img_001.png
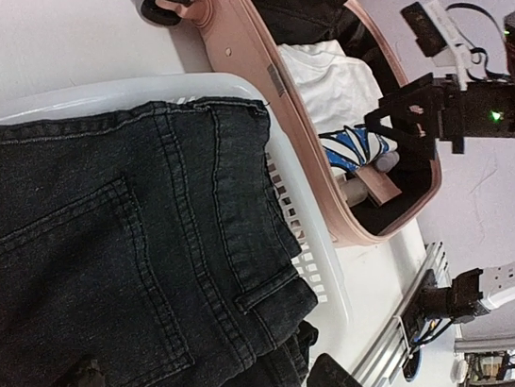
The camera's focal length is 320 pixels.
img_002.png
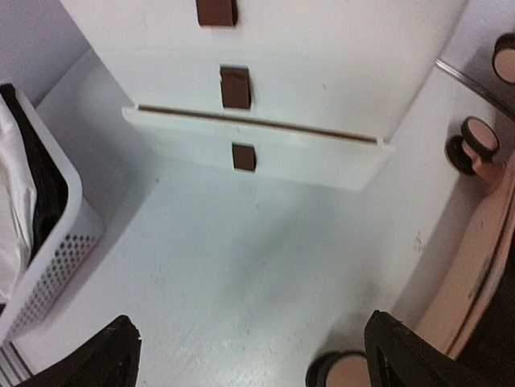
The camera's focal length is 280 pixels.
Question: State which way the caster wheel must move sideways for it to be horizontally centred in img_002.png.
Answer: Left

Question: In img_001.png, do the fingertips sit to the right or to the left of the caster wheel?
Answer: Right

